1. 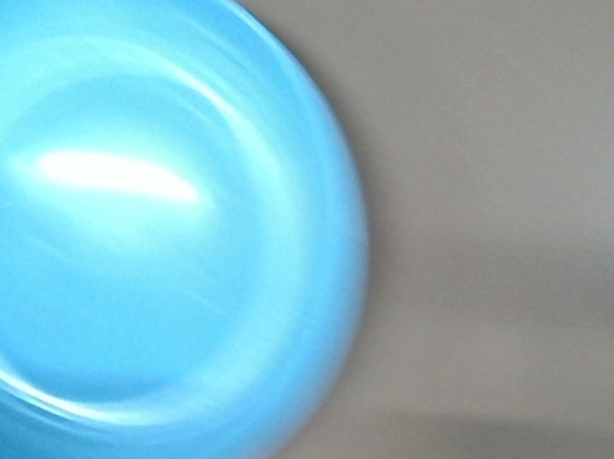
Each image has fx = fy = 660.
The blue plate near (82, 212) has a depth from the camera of 0.265m.
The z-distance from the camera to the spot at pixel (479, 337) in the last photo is 0.252m.
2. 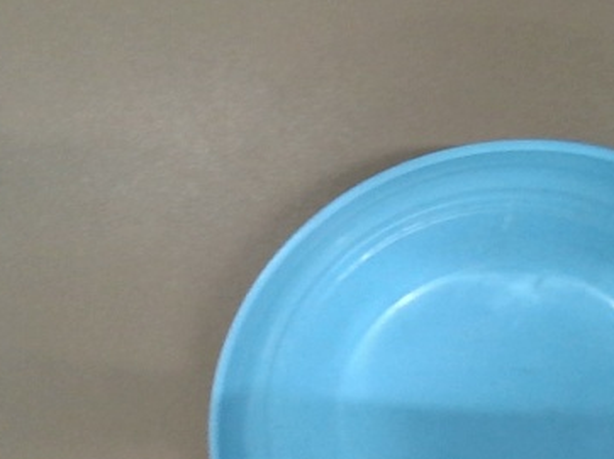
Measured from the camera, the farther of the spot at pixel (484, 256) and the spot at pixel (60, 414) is the spot at pixel (60, 414).
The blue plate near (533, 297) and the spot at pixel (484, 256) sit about 0.022m from each other.
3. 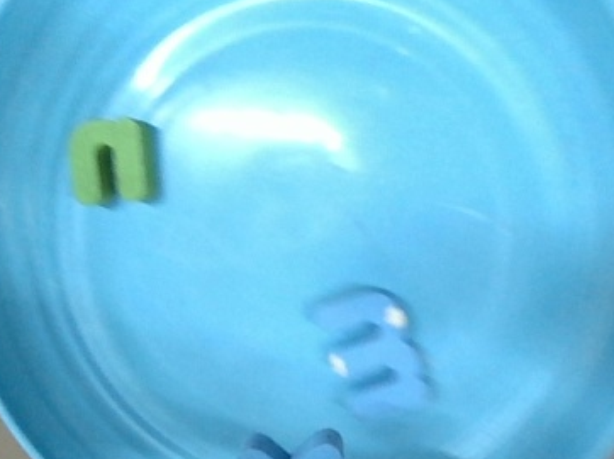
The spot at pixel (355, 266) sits 0.191m from the camera.
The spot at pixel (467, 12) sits 0.175m from the camera.
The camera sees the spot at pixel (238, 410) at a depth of 0.199m.
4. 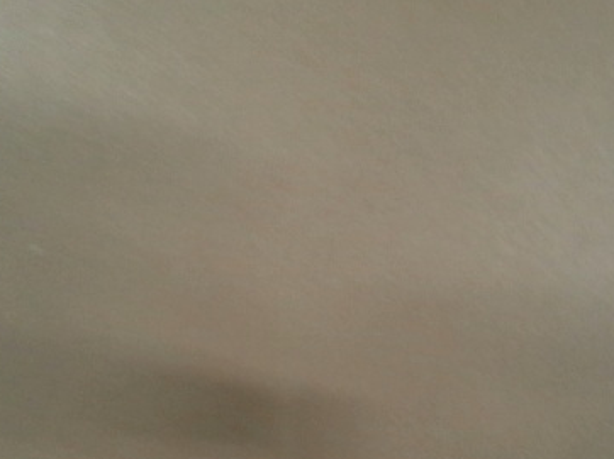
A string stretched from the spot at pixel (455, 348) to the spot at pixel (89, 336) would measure 0.118m.
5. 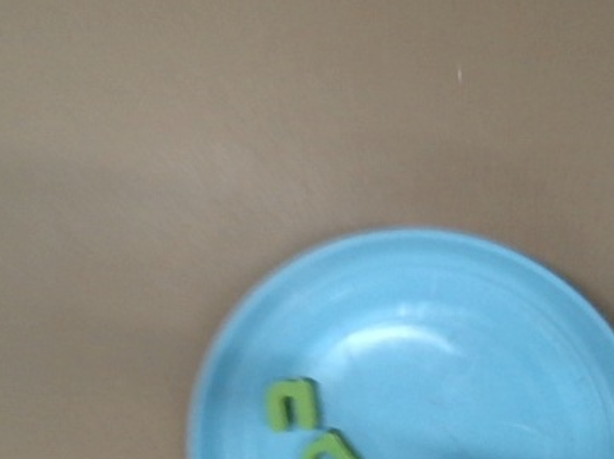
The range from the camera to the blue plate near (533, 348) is 0.277m.
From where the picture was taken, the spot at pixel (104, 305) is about 0.335m away.
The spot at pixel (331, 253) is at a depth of 0.292m.
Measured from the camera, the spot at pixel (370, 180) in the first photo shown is 0.255m away.
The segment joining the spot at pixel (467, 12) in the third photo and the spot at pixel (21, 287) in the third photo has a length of 0.147m.
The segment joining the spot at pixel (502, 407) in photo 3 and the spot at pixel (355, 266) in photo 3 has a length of 0.059m.
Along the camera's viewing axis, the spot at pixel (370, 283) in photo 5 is 0.294m out.
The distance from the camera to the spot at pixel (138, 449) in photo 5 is 0.327m.
